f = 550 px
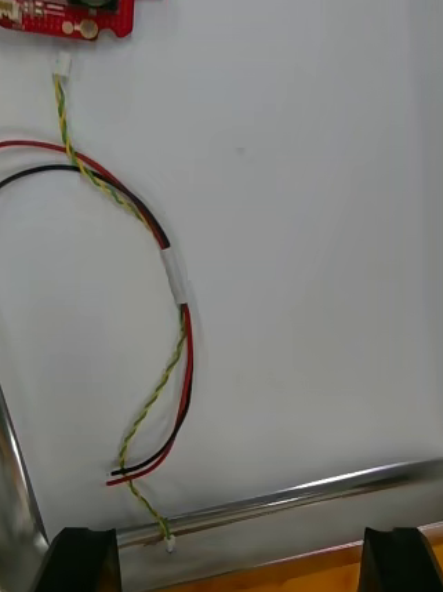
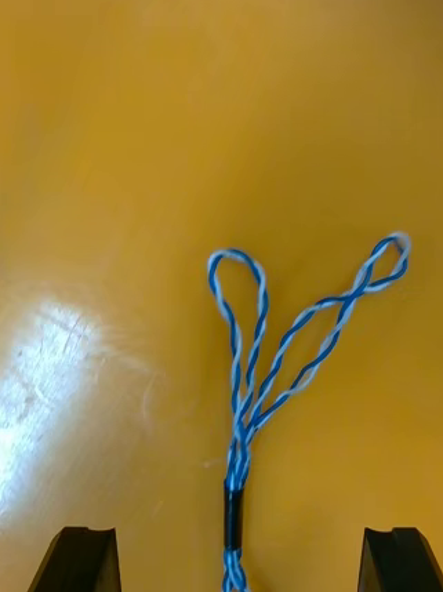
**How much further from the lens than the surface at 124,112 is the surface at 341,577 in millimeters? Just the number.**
32

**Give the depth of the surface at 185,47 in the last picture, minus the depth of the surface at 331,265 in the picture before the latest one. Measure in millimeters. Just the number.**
-102

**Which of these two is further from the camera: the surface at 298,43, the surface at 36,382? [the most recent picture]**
surface at 36,382

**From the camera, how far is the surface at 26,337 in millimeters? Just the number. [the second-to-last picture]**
222

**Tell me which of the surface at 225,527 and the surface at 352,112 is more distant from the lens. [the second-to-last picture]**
surface at 225,527

